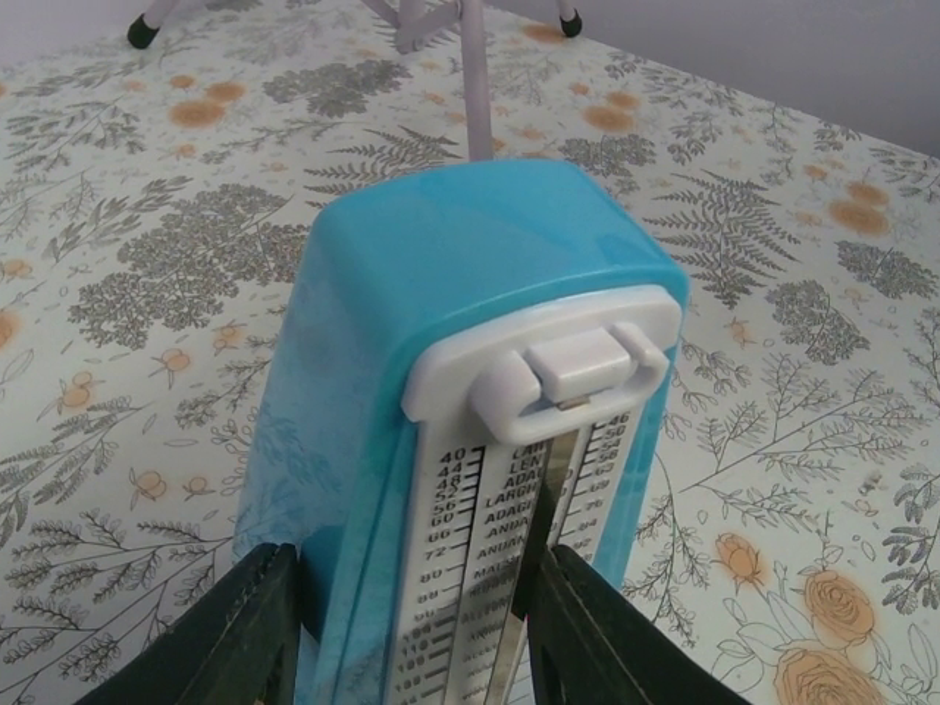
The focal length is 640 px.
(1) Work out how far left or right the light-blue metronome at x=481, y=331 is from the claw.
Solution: Right: 0.6 cm.
